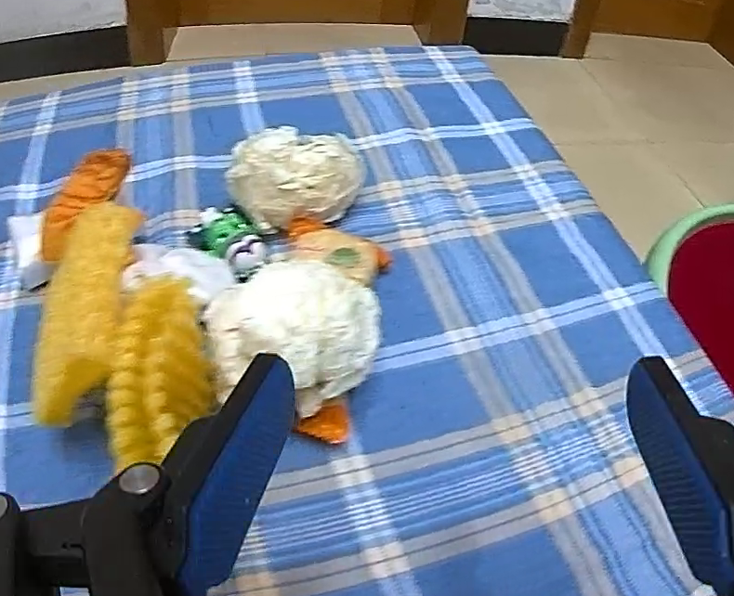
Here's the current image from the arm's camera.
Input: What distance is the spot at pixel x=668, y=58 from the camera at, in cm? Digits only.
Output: 175.1
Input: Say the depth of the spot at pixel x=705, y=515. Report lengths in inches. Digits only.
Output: 2.8
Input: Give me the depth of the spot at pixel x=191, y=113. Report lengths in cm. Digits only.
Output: 35.6
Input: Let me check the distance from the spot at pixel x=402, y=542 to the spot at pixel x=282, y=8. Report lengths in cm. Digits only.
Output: 174.3
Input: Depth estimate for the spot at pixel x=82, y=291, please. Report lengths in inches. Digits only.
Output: 6.0
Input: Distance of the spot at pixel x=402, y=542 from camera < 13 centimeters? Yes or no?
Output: no
